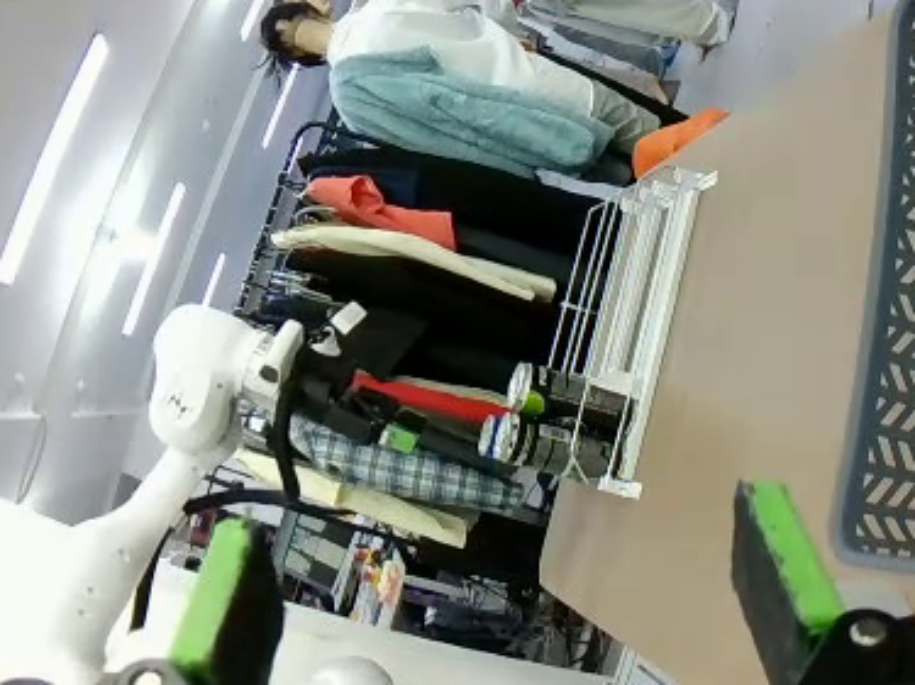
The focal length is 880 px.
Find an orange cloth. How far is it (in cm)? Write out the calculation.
Pixel: (357, 198)
Opposite edges: (315, 180), (455, 243)
Span in pixels = sqrt((455 - 315)^2 + (243 - 180)^2) = 154 px
True span ≈ 35.1 cm
Distance from the camera = focal length * true span / span in pixels = 880 * 35.1 / 154 = 200.6 cm
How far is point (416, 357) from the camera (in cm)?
191.7
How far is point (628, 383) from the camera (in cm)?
103.8
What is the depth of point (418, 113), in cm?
220.5
